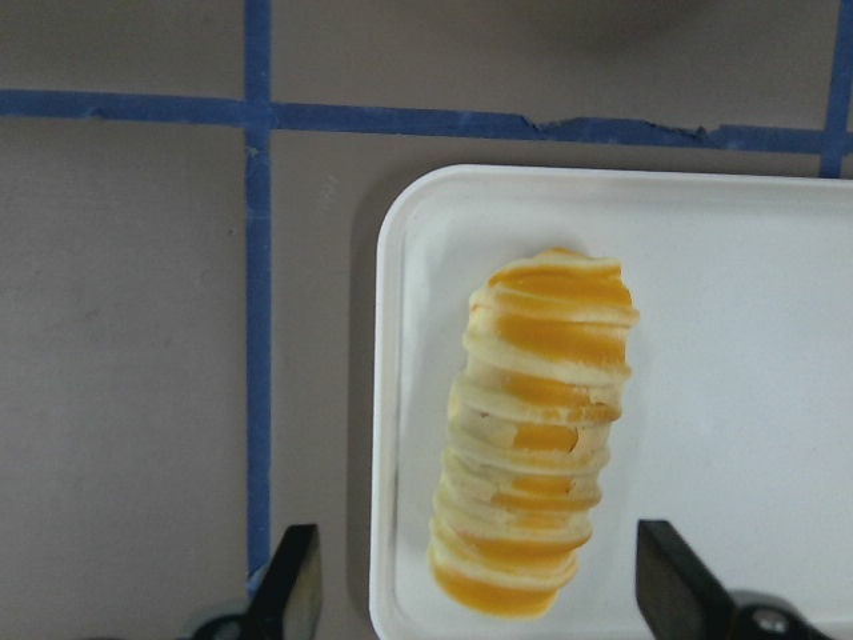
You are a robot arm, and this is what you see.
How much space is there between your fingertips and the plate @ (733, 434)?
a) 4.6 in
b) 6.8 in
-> b) 6.8 in
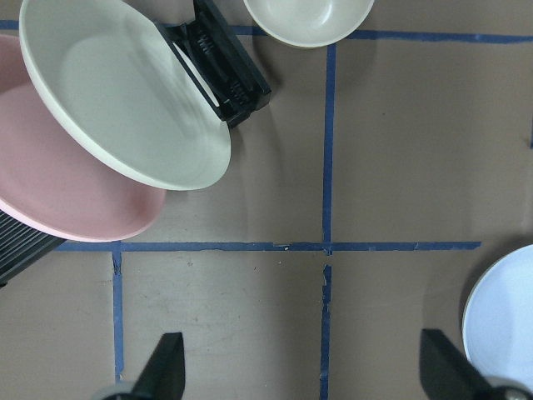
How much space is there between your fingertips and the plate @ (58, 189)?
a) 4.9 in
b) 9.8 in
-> b) 9.8 in
